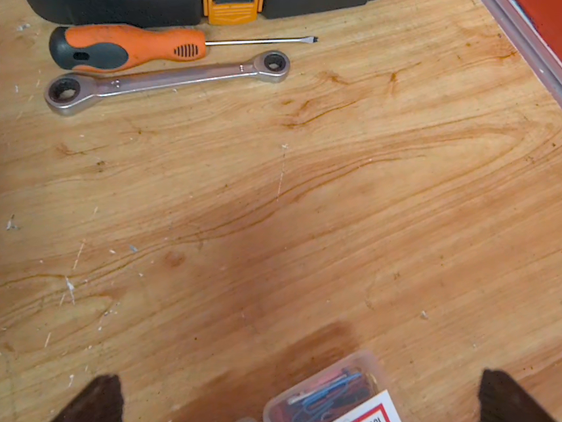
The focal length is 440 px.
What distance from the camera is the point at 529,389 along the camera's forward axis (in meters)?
0.217

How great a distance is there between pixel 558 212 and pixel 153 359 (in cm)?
23.1

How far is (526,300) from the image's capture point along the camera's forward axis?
232mm

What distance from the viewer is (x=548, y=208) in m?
0.253

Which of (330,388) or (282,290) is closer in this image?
(330,388)

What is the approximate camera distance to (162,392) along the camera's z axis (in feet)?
0.668

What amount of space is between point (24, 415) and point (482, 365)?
202mm

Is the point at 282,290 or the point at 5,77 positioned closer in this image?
the point at 282,290

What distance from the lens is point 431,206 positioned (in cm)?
24.7

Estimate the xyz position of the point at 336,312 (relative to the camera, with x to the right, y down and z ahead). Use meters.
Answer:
(0.028, 0.044, 0.222)

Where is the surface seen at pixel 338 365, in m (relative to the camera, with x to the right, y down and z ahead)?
(0.025, 0.060, 0.197)

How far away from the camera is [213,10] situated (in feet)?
0.842

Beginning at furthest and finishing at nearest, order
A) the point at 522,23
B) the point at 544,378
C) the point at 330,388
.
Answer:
1. the point at 522,23
2. the point at 544,378
3. the point at 330,388

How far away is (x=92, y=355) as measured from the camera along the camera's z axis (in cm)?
20.6

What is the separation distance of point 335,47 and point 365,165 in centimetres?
8.3

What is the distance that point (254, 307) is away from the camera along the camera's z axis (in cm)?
21.9

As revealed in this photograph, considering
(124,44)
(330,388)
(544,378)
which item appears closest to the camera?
(330,388)

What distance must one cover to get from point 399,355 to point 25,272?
0.179 meters

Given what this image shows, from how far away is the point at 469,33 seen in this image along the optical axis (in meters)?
0.298

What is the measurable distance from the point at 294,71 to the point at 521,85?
0.156m

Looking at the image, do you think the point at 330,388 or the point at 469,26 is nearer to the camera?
the point at 330,388

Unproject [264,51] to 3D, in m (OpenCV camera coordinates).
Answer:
(-0.010, -0.097, 0.275)

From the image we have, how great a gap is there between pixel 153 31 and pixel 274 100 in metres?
0.086
